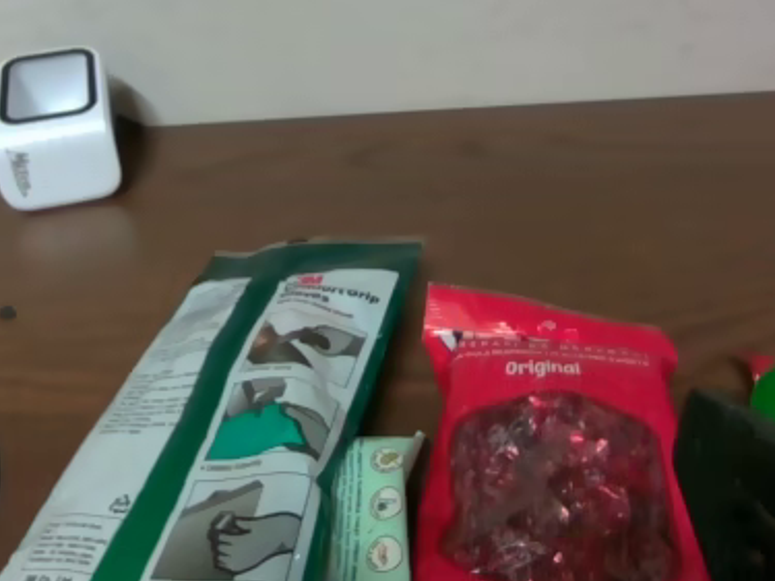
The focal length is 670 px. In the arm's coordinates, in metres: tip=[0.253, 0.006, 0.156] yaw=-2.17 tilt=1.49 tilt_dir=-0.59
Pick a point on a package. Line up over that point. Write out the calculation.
Package: pixel (187, 503)
Going straight down, the gripper lands: below the image
Offset right in the image ~ -0.062 m
Offset up in the image ~ 0.094 m
Image right, in the arm's axes = (cos(yaw), sin(yaw)) = (cos(-2.17), sin(-2.17)) = (-0.564, -0.826)
Image up, in the arm's axes = (-sin(yaw), cos(yaw)) = (0.826, -0.564)
Move = offset right * image right + offset up * image up = -0.062 * (-0.564, -0.826) + 0.094 * (0.826, -0.564) = (0.113, -0.002) m
Target = tip + move = (0.253, 0.006) + (0.113, -0.002) = (0.366, 0.004) m
Distance to move = sqrt(0.113**2 + (-0.002)**2) = 0.113 m
Lined up already (within 0.02 m)? 0.113 >= 0.02, so no
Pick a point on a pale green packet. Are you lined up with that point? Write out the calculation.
Pale green packet: pixel (368, 532)
Going straight down, the gripper lands: below the image
Offset right in the image ~ 0.003 m
Offset up in the image ~ 0.083 m
Image right, in the arm's axes = (cos(yaw), sin(yaw)) = (cos(-2.17), sin(-2.17)) = (-0.564, -0.826)
Image up, in the arm's axes = (-sin(yaw), cos(yaw)) = (0.826, -0.564)
Move = offset right * image right + offset up * image up = 0.003 * (-0.564, -0.826) + 0.083 * (0.826, -0.564) = (0.067, -0.049) m
Target = tip + move = (0.253, 0.006) + (0.067, -0.049) = (0.320, -0.043) m
Distance to move = sqrt(0.067**2 + (-0.049)**2) = 0.083 m
Lined up (within 0.02 m)? 0.083 >= 0.02, so no
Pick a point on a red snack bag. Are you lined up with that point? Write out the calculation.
Red snack bag: pixel (552, 505)
Going straight down, the gripper lands: below the image
Offset right in the image ~ 0.068 m
Offset up in the image ~ 0.089 m
Image right, in the arm's axes = (cos(yaw), sin(yaw)) = (cos(-2.17), sin(-2.17)) = (-0.564, -0.826)
Image up, in the arm's axes = (-sin(yaw), cos(yaw)) = (0.826, -0.564)
Move = offset right * image right + offset up * image up = 0.068 * (-0.564, -0.826) + 0.089 * (0.826, -0.564) = (0.035, -0.106) m
Target = tip + move = (0.253, 0.006) + (0.035, -0.106) = (0.288, -0.100) m
Distance to move = sqrt(0.035**2 + (-0.106)**2) = 0.112 m
Lined up (within 0.02 m)? 0.112 >= 0.02, so no
